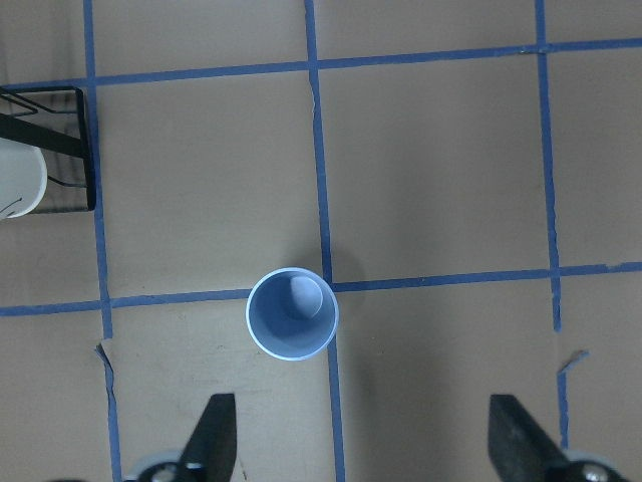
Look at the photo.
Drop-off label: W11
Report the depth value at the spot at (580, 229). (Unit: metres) 0.493 m
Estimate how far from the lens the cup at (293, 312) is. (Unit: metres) 0.498 m
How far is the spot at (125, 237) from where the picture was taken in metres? 0.501 m
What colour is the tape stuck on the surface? Blue
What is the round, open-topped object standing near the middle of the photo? It is a cup.
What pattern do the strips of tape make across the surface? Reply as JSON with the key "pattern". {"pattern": "grid"}
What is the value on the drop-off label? The drop-off label is W11.
